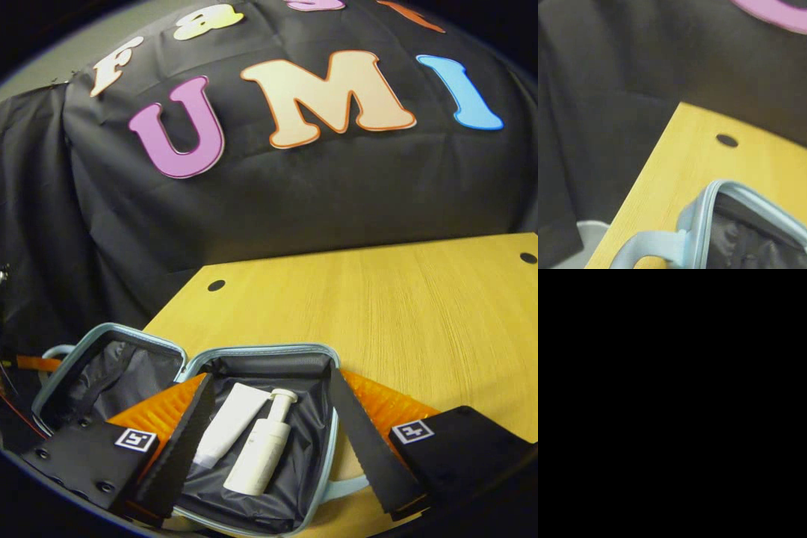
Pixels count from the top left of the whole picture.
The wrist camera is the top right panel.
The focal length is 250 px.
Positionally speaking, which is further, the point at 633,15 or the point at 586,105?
the point at 586,105

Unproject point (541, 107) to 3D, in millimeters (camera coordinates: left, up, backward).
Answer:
(334, 96, -570)

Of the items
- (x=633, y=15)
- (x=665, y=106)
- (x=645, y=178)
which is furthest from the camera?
(x=665, y=106)

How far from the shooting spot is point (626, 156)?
30.89 inches

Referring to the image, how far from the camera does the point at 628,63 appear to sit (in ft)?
1.970

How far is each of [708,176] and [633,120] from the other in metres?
0.350

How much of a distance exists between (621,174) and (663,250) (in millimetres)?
708

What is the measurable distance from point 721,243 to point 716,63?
45.9 centimetres

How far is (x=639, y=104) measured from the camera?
0.670 metres

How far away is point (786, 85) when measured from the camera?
0.552m

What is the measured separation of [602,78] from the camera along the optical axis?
0.631 m

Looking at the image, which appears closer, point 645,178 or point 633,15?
point 645,178

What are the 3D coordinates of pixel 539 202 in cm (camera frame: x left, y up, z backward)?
(41.3, -22.9, -64.3)

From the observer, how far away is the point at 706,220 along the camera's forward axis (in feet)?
0.575

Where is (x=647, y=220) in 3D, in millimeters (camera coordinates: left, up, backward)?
(32, -133, -311)

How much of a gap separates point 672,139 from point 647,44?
27.6 centimetres

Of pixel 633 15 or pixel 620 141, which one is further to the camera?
pixel 620 141

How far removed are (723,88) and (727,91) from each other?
0.013 m

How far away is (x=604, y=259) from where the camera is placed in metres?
0.238

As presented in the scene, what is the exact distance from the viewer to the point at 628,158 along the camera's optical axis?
78.7cm

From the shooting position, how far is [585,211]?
0.921 meters

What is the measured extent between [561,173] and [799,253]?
685 mm

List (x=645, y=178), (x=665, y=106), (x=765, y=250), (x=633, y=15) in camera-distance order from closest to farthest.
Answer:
(x=765, y=250)
(x=645, y=178)
(x=633, y=15)
(x=665, y=106)
